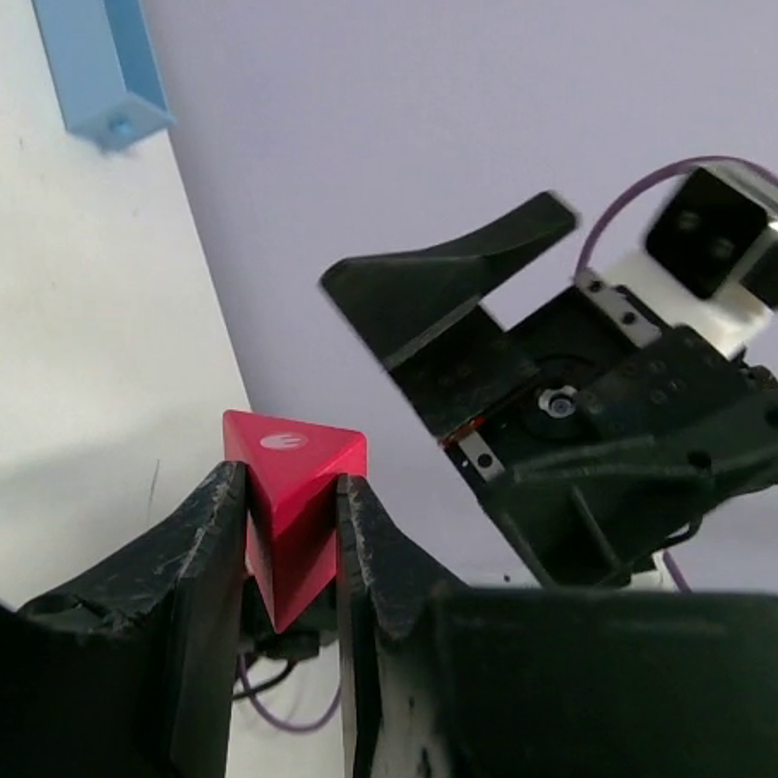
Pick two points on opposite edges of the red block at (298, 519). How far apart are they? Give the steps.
Actual size ≈ 4.3 cm
Edges: (293, 420), (303, 610)
Apparent size = √((303 - 293)² + (610 - 420)²) = 190 px
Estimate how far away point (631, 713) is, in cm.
3.1
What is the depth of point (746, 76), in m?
0.64
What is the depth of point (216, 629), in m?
0.10
